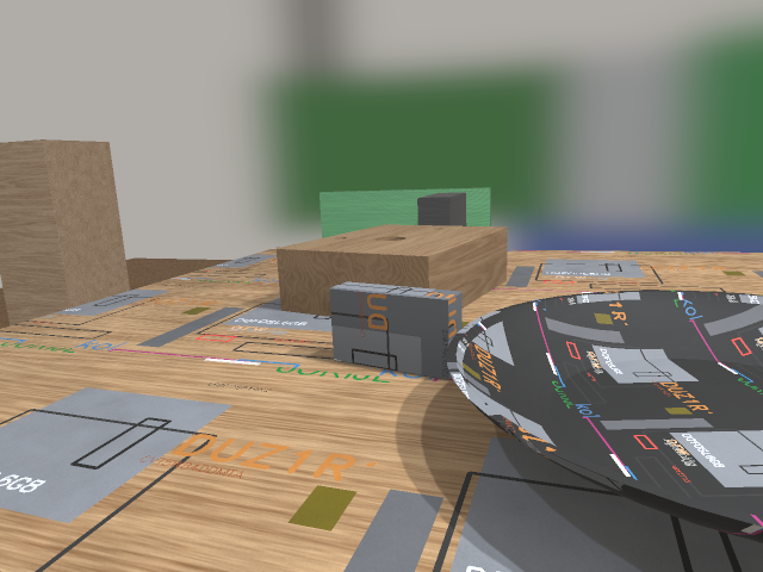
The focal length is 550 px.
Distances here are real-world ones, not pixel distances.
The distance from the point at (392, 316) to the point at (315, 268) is 141 mm.
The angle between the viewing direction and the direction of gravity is 78°.
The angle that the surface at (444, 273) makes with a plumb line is 0°.
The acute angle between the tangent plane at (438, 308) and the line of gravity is 0°.
